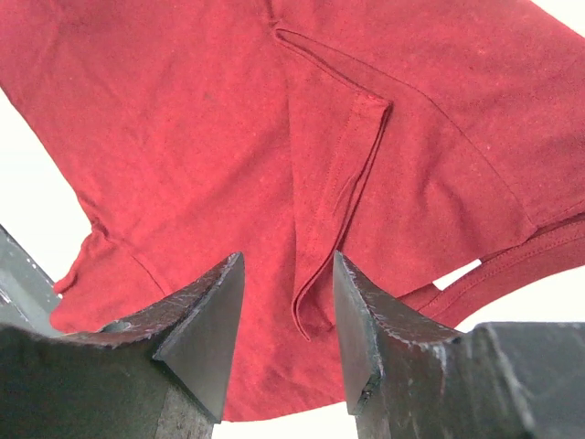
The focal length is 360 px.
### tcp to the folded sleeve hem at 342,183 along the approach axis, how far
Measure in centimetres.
9.9 cm

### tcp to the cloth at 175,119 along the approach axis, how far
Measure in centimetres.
18.0 cm

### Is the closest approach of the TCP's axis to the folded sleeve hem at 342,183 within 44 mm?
no

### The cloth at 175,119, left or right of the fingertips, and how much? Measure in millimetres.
left 103 mm

